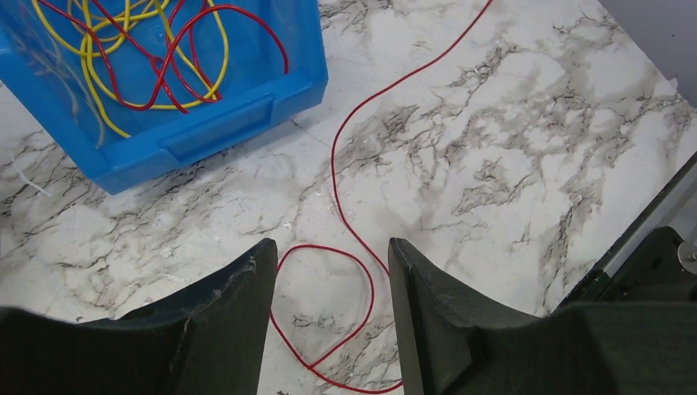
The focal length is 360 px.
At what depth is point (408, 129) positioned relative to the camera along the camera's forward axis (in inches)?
12.05

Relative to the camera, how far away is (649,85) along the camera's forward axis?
395mm

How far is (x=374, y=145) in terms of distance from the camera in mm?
295

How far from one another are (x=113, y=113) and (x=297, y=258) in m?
0.165

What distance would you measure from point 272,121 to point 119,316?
15.8cm

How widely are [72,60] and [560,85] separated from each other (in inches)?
16.82

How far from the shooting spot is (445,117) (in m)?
0.319

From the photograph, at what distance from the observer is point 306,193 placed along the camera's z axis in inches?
10.65

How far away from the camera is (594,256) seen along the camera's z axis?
0.316 m

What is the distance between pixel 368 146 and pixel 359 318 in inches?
5.31

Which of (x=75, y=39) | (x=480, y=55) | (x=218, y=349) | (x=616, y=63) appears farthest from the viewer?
(x=616, y=63)

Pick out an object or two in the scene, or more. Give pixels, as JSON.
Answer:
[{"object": "wires", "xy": [156, 66]}]

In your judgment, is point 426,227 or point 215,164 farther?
point 426,227

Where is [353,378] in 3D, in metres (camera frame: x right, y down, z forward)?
(0.001, 0.121, 0.243)

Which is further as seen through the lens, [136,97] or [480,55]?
[480,55]

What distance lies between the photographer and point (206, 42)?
279 millimetres

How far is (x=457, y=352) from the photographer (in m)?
0.062

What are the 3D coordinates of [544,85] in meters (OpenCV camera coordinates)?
(0.195, -0.117, 0.357)
